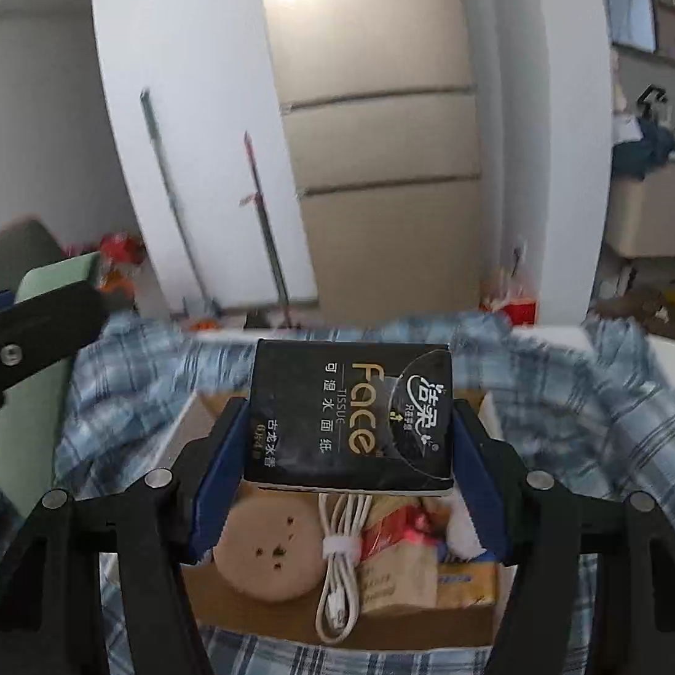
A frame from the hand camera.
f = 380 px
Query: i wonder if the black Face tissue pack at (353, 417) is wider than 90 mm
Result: no
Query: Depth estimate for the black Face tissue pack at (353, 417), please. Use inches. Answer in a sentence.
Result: Along the camera's viewing axis, the black Face tissue pack at (353, 417) is 4 in out.
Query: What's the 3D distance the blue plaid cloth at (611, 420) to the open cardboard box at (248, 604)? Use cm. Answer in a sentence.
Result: The estimated distance from the open cardboard box at (248, 604) to the blue plaid cloth at (611, 420) is 28 cm.
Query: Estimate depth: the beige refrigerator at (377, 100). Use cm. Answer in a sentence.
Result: The range from the camera to the beige refrigerator at (377, 100) is 87 cm.
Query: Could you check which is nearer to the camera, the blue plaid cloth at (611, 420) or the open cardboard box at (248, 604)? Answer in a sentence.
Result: The blue plaid cloth at (611, 420) and the open cardboard box at (248, 604) differ in depth, and the closer of them is the open cardboard box.
